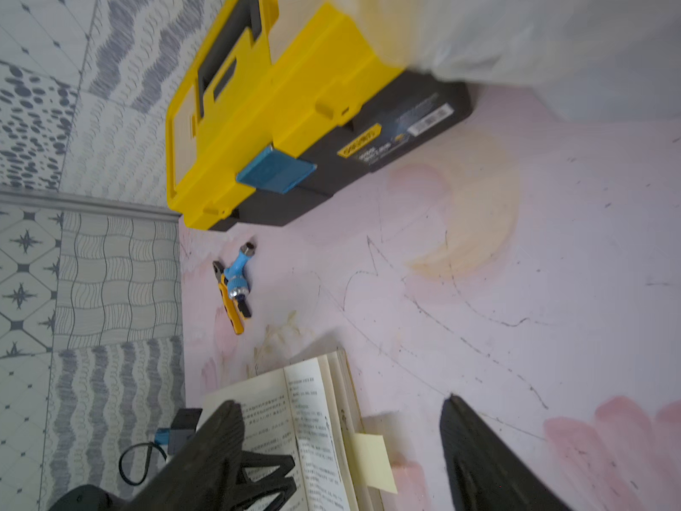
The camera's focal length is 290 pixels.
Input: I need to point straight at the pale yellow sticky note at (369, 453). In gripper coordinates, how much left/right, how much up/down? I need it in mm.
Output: Shift 34 millimetres to the right and 251 millimetres down.
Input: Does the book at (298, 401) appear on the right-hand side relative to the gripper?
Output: No
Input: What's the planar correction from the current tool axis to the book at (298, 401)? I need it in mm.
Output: The sideways and vertical offset from the gripper's axis to the book at (298, 401) is 62 millimetres to the left and 290 millimetres down.
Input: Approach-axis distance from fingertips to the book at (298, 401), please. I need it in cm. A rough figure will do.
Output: It's 22 centimetres.
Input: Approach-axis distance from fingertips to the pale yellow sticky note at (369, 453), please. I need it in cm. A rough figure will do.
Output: About 13 centimetres along the axis.
